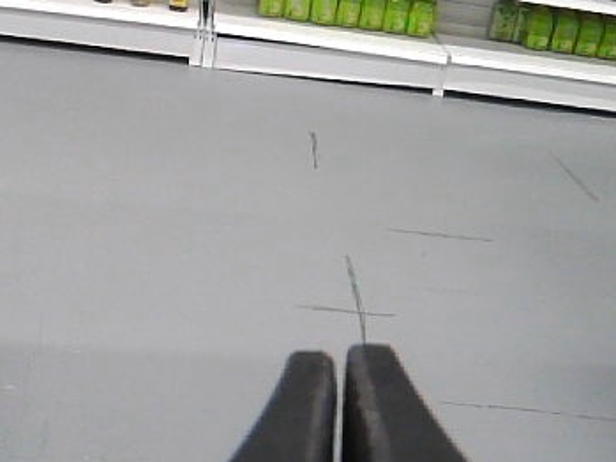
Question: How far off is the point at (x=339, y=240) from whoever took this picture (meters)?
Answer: 2.091 m, roughly.

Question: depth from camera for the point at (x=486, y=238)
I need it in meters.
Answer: About 2.400 m from the camera.

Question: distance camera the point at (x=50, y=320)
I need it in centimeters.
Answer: Roughly 171.1 cm.

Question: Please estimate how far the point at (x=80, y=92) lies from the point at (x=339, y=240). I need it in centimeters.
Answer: I'd say 110.6 cm.

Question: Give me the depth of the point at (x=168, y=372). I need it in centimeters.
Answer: I'd say 167.6 cm.

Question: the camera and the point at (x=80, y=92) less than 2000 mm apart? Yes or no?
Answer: No.

